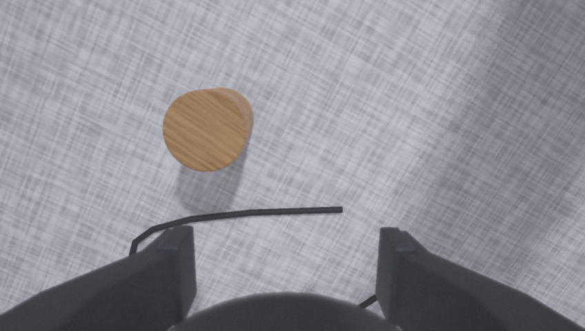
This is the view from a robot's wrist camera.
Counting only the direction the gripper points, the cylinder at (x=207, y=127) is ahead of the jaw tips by 4.7 cm.
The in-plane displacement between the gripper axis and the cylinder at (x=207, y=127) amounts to 3.6 cm left and 4.2 cm up.
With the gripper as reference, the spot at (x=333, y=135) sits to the right.
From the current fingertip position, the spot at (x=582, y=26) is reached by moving 18.3 cm right, 9.7 cm up and 11.4 cm forward.
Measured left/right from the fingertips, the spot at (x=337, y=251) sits 3.5 cm right.
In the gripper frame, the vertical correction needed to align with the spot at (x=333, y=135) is 3.0 cm up.
